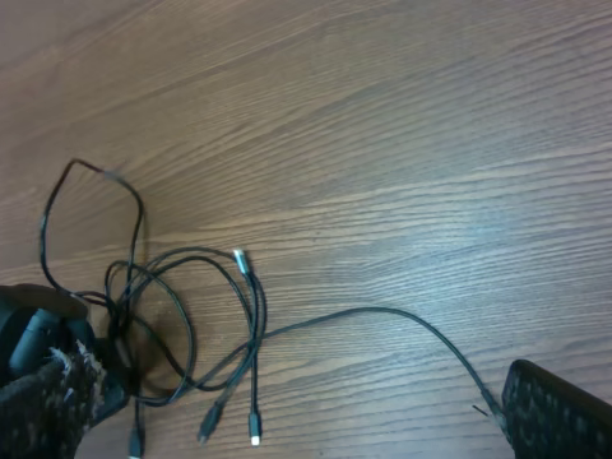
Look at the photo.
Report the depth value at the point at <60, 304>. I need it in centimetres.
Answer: 31.8 centimetres
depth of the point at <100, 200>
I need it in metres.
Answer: 0.575 metres
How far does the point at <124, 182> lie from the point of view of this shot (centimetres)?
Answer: 56.5 centimetres
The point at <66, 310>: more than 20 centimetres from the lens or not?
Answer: yes
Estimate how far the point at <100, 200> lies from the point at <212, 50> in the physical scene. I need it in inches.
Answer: 10.2 inches
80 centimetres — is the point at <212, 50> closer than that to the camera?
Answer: yes
